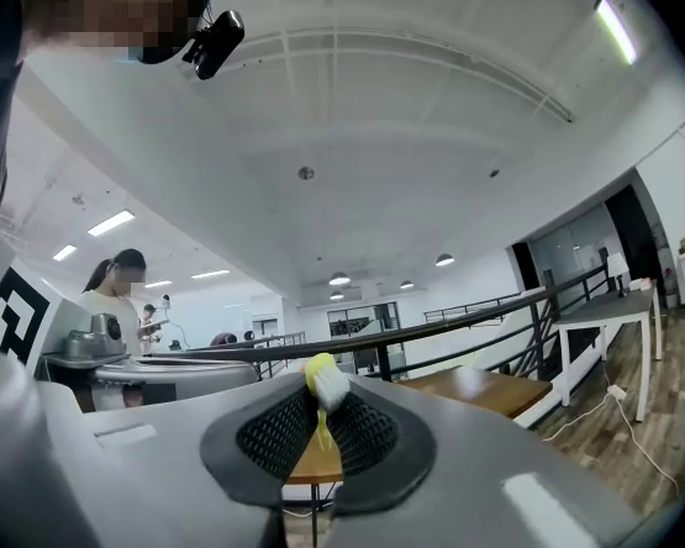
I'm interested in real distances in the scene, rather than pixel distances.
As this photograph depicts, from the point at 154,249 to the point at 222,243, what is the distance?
12.422ft

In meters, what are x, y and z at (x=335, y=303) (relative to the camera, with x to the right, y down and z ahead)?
(-0.299, 1.201, 7.636)

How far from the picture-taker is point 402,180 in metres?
3.264

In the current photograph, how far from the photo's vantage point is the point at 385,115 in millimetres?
2006

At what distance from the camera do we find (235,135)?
1.801 metres

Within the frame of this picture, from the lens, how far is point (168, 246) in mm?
3570

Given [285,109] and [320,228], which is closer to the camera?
[285,109]

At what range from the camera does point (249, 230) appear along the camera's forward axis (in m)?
2.718

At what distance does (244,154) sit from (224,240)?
1.244m

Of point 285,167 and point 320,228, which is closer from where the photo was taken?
point 285,167

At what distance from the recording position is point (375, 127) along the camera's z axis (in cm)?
217.3

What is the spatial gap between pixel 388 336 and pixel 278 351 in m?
0.593

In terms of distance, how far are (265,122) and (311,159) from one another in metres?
0.857

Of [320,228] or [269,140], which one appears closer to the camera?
[269,140]

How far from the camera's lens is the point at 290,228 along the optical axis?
407.8 centimetres

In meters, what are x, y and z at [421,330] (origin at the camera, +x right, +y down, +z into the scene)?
(0.448, 0.313, 0.998)

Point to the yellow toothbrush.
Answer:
(323, 390)

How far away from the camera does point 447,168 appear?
3056 millimetres
